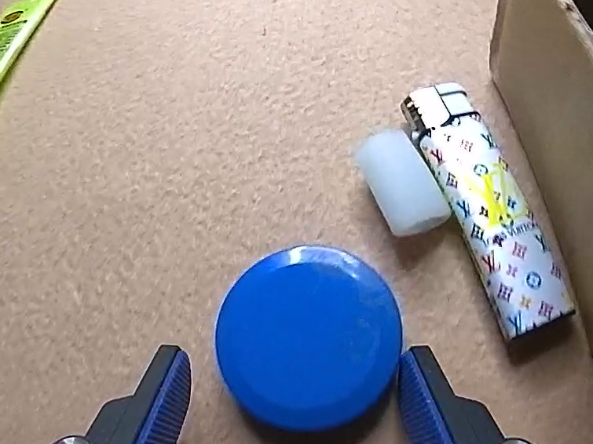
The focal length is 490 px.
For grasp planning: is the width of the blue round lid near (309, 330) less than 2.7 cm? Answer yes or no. No
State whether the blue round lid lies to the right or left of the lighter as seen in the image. left
